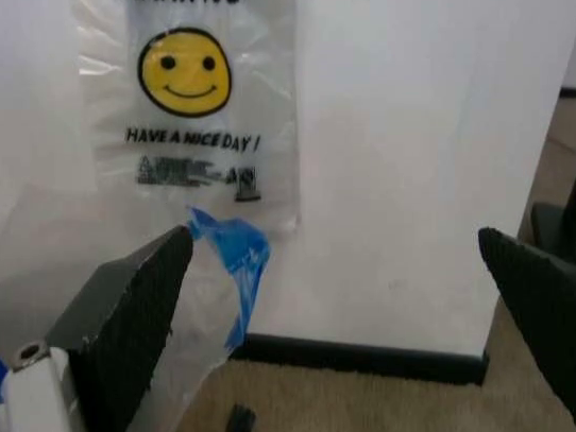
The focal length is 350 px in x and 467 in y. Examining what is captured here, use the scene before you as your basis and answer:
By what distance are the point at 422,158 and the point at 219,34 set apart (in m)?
0.313

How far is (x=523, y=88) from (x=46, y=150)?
72.0cm

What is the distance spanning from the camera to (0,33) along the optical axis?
0.513 metres

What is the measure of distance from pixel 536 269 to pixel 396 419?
1.820 feet

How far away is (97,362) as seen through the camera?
0.070 m

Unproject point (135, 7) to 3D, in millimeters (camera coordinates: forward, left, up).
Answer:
(453, 195, 200)

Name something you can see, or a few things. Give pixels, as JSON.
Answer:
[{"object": "garbage bag", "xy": [230, 252]}]

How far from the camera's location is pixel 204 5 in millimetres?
453

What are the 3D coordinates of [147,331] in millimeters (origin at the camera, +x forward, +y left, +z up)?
(91, 37, -23)

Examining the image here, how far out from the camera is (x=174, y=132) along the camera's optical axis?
506mm

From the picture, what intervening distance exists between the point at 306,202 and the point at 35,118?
43.6 centimetres

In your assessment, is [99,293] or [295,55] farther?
[295,55]

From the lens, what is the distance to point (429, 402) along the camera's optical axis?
596mm

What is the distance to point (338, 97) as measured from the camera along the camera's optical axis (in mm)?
487

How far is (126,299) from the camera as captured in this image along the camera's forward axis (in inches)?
3.26

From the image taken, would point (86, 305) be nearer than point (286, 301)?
Yes

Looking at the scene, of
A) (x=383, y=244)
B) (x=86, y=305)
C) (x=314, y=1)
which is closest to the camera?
(x=86, y=305)

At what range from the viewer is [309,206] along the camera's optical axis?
548mm
